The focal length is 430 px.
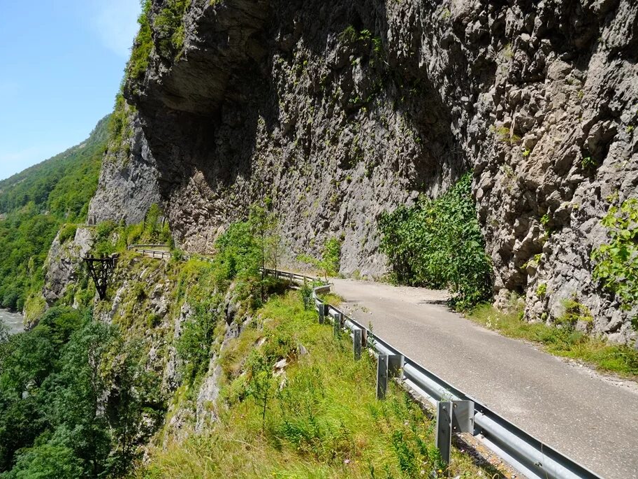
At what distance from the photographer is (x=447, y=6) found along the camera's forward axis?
45.7ft

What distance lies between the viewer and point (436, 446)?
3606 mm

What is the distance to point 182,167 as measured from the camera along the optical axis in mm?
42288

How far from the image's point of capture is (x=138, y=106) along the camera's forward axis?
4035 centimetres

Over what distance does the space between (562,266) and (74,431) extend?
22347 millimetres

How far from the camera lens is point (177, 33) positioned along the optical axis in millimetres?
32080

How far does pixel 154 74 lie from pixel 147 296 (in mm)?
18848

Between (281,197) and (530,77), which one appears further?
(281,197)

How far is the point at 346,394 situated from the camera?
5792 mm

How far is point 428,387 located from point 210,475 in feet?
10.0

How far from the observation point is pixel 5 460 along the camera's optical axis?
2475cm

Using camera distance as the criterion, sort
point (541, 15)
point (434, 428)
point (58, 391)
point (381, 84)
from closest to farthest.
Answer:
point (434, 428) < point (541, 15) < point (381, 84) < point (58, 391)

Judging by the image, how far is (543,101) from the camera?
1025 cm

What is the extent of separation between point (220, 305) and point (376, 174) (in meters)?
10.6

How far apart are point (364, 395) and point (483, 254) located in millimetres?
8129

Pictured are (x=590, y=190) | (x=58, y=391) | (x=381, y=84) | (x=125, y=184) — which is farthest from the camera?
(x=125, y=184)

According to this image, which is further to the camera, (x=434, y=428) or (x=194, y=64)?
(x=194, y=64)

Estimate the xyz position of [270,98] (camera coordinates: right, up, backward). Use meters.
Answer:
(-3.77, 10.83, -32.85)

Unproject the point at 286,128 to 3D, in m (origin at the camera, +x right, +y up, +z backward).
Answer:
(-2.32, 7.96, -30.70)

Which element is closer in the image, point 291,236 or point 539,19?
point 539,19

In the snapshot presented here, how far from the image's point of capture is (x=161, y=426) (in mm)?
21194

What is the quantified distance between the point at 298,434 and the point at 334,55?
23.9 meters

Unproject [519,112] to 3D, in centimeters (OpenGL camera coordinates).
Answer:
(504, 318, -1093)
